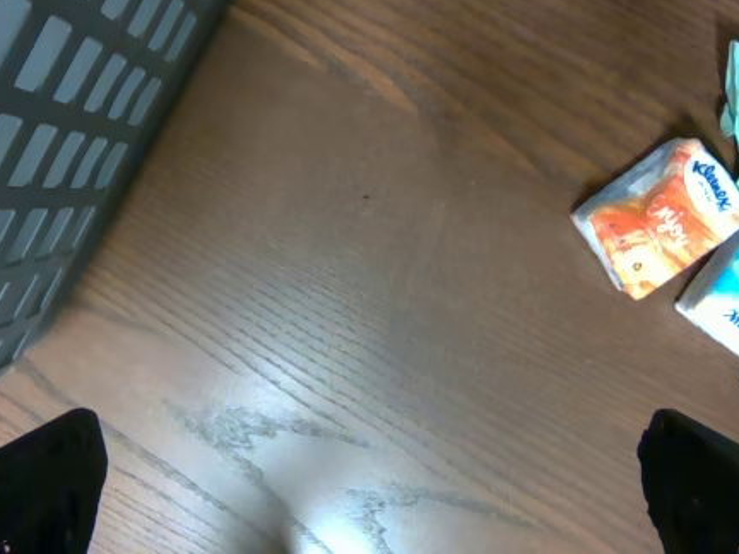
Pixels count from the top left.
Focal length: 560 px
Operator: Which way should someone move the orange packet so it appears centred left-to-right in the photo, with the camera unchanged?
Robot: Left.
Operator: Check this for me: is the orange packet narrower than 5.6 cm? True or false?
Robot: False.
